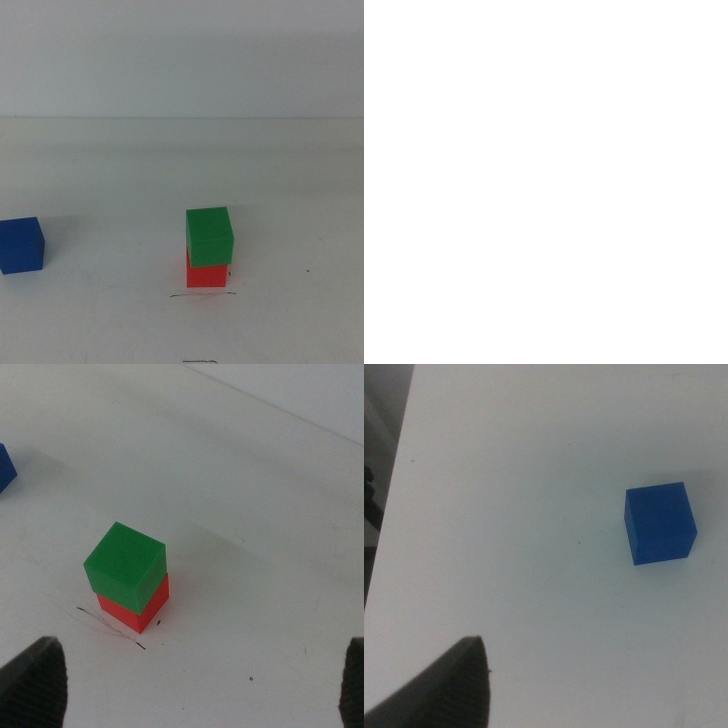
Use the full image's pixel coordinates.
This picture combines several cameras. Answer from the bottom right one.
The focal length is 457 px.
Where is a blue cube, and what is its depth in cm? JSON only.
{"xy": [660, 524], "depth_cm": 36.4}
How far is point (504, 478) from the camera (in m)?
0.449
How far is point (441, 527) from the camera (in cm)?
42.6
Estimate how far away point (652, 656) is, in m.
0.372
